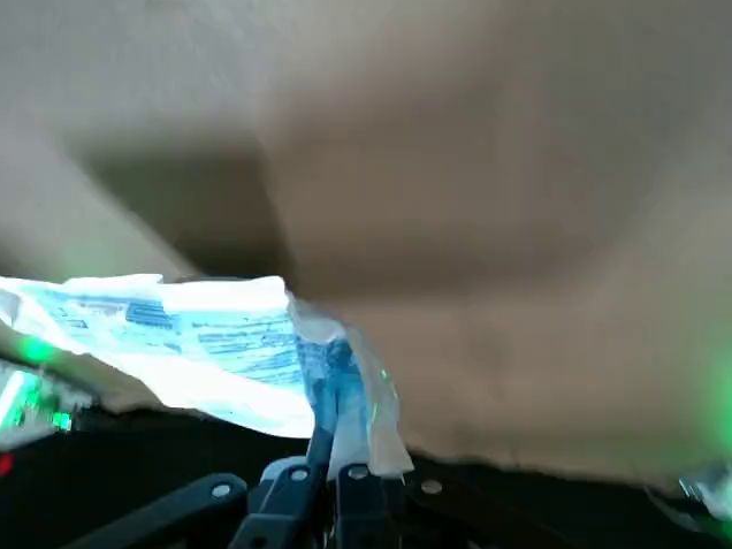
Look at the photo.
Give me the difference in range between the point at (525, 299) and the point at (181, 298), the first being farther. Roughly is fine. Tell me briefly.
By about 42 mm.
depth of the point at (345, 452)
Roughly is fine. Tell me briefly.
That's 121 mm.
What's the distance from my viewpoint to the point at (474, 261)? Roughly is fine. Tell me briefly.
Roughly 180 mm from the viewpoint.
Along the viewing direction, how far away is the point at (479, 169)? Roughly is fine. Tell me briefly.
138 mm, roughly.
